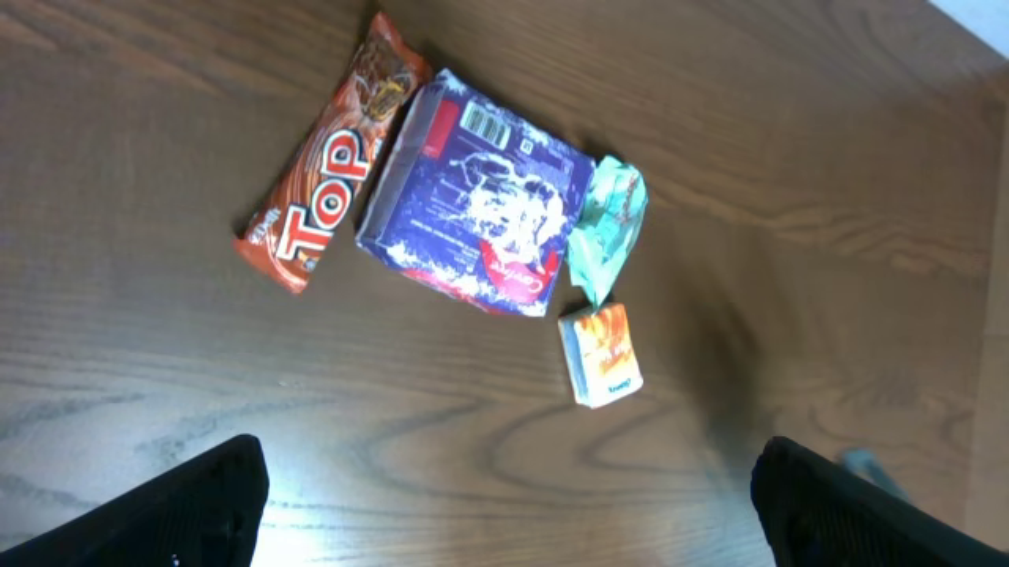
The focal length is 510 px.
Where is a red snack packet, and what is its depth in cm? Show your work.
Pixel: (289, 233)
Edges: (265, 271), (404, 46)
Apparent size = √((404 - 265)² + (271 - 46)²) = 264 px
Actual size ≈ 16.9 cm
Depth = focal length × actual size / apparent size = 510 × 16.9 / 264 = 32.6 cm
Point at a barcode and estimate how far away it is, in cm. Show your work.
Pixel: (481, 123)
Edges: (464, 113), (507, 137)
Apparent size = √((507 - 464)² + (137 - 113)²) = 49 px
Actual size ≈ 3.0 cm
Depth = focal length × actual size / apparent size = 510 × 3.0 / 49 = 31.2 cm
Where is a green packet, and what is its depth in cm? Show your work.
Pixel: (604, 235)
Edges: (583, 287), (631, 165)
Apparent size = √((631 - 583)² + (287 - 165)²) = 131 px
Actual size ≈ 10.0 cm
Depth = focal length × actual size / apparent size = 510 × 10.0 / 131 = 38.9 cm
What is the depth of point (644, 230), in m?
0.454
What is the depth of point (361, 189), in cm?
34.2
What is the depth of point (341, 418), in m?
0.345
